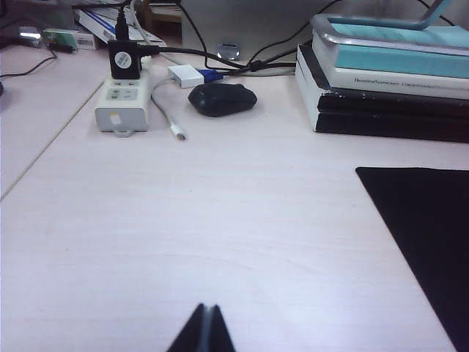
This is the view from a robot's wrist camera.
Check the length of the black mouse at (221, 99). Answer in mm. 96 millimeters
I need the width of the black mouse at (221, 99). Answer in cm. 4.5 centimeters
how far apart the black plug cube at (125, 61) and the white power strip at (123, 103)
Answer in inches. 3.0 inches
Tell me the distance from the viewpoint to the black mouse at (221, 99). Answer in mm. 440 millimeters
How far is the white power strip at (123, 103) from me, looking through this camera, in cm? 38.4 centimeters
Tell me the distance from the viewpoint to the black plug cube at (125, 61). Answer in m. 0.428 meters
